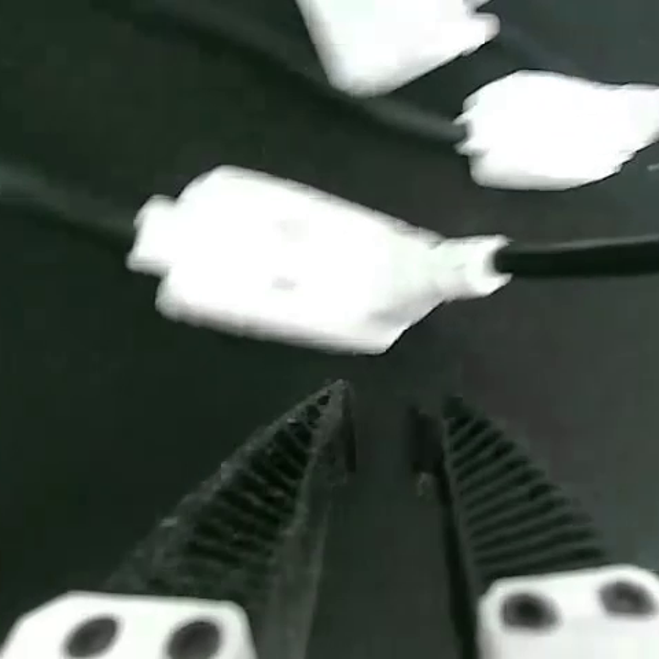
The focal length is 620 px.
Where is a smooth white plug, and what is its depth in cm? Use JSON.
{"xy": [545, 131], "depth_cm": 18.8}
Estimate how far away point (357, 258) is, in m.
0.143
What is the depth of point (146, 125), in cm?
12.7
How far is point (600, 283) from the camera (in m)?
0.235
